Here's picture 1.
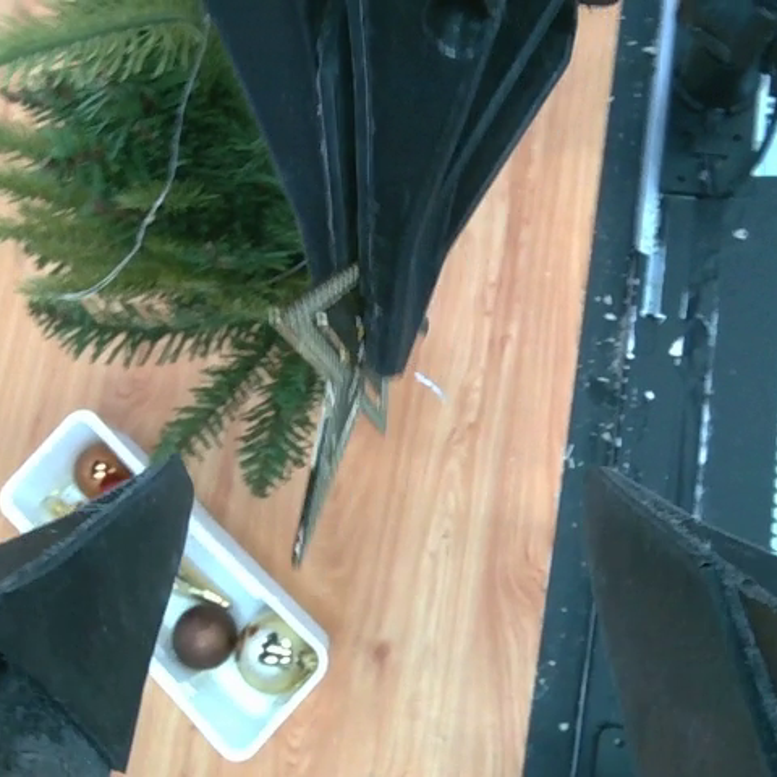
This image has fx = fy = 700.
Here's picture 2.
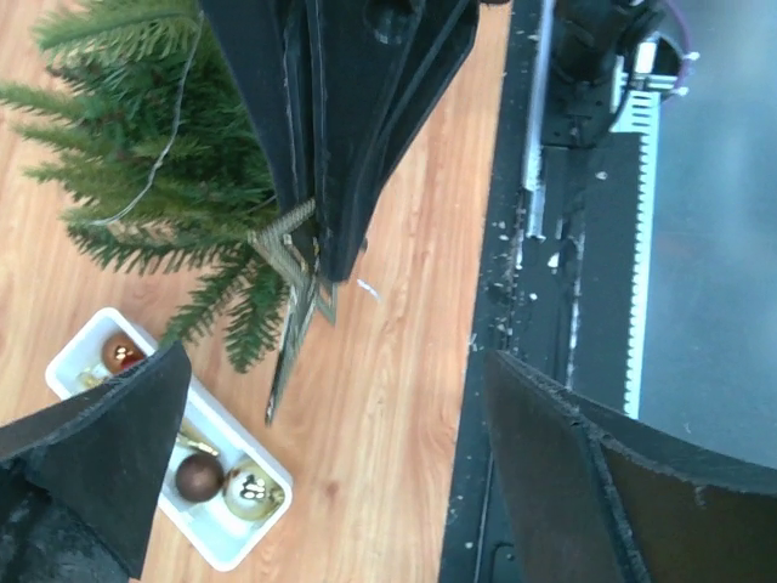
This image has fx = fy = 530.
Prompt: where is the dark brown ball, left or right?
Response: Left

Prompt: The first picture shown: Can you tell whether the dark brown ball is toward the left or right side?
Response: Left

